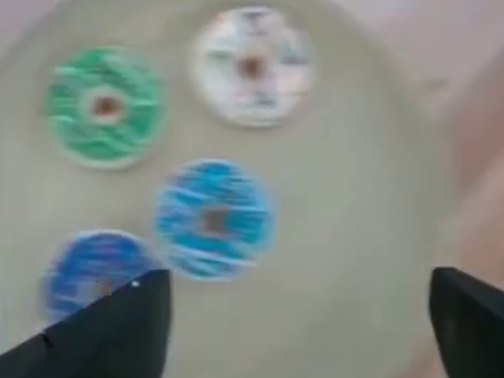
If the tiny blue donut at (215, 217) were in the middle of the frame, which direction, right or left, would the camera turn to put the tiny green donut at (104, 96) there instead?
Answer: left
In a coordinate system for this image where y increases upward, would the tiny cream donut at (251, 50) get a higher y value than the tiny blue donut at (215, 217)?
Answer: yes
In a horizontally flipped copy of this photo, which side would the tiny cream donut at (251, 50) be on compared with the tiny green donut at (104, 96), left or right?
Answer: left
